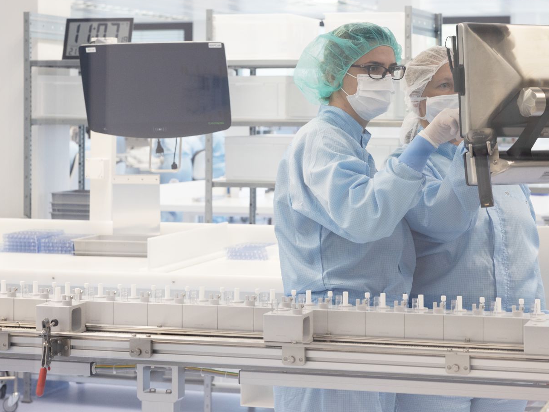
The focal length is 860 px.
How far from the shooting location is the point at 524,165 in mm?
1363

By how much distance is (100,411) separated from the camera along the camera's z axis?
4242 millimetres

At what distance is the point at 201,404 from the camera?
431 centimetres

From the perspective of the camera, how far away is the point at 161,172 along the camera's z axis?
132 inches

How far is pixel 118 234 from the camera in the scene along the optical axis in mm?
3540

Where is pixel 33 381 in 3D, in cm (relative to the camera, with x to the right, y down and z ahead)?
(-123, 90, 451)

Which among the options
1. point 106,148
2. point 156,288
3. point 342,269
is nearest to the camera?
point 342,269

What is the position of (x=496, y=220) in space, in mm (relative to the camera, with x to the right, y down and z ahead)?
(542, 36, 2071)

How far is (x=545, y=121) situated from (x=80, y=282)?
6.87ft

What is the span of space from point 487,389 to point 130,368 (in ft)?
3.55

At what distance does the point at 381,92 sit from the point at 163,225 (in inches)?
73.9

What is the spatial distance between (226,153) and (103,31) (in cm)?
93

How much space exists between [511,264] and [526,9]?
37.4ft

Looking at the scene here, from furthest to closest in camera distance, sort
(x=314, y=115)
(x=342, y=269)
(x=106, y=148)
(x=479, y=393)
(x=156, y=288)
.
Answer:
(x=314, y=115) → (x=106, y=148) → (x=156, y=288) → (x=342, y=269) → (x=479, y=393)

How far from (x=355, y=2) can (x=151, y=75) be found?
9747mm

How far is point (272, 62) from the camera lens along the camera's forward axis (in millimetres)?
4512

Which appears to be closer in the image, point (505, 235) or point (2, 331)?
point (2, 331)

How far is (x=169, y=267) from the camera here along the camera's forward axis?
313 cm

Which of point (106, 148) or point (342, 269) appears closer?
point (342, 269)

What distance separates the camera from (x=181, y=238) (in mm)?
3267

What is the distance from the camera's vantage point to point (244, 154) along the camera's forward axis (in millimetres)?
4698

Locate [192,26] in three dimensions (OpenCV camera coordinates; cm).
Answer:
(-149, -326, 1569)

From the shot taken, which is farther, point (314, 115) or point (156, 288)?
point (314, 115)
